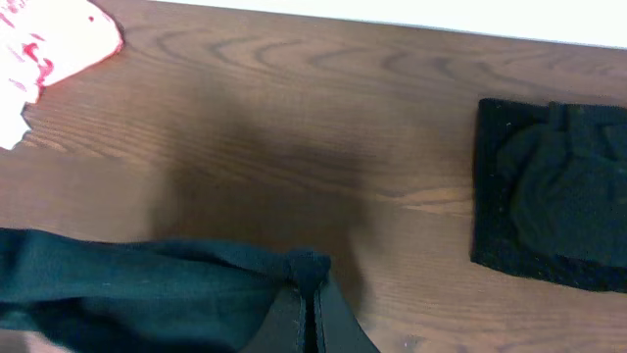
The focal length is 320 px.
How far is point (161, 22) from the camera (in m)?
0.635
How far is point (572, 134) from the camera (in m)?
0.425
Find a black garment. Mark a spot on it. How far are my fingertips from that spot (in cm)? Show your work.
Where the fingertips would meet: at (310, 291), depth ≈ 9.5 cm
Black garment: at (552, 156), depth ≈ 41.4 cm
Forward = object depth − fingertip depth = 41.4 − 9.5 = 31.9 cm
Right of the fingertips ≈ 31.8 cm
Down from the fingertips ≈ -5.9 cm
Total distance = √(forward² + right² + down²) = √(31.9² + 31.8² + (-5.9)²) = 45.4 cm
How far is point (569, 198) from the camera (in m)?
0.400
